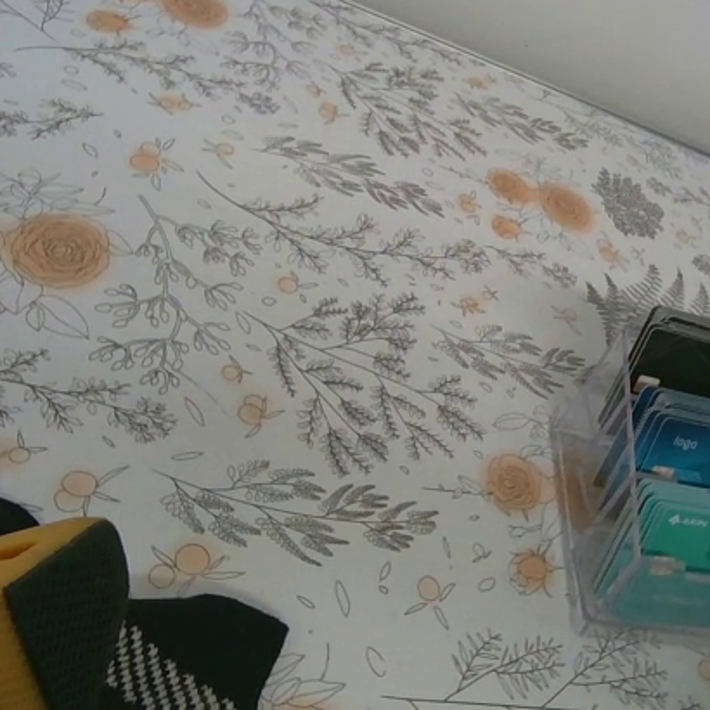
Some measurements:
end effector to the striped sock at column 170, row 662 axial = 69 millimetres
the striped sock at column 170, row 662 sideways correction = Left 85 millimetres
